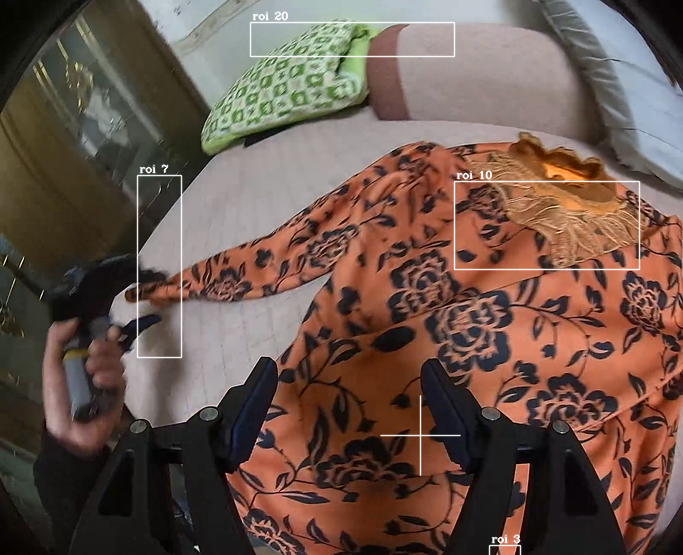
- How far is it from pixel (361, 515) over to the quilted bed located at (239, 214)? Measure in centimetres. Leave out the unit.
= 45.0
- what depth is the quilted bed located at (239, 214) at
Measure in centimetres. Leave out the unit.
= 41.7
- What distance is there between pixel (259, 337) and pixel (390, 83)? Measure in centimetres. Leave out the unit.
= 53.5
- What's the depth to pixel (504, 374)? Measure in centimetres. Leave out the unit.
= 15.4
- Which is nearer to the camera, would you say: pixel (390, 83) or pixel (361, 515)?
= pixel (361, 515)
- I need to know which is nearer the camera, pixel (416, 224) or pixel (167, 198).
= pixel (416, 224)
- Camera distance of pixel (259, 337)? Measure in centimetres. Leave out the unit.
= 25.9
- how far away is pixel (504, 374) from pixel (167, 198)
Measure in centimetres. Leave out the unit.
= 118.4
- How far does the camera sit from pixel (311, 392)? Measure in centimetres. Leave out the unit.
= 19.4
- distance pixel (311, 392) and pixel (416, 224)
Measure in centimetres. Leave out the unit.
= 18.7
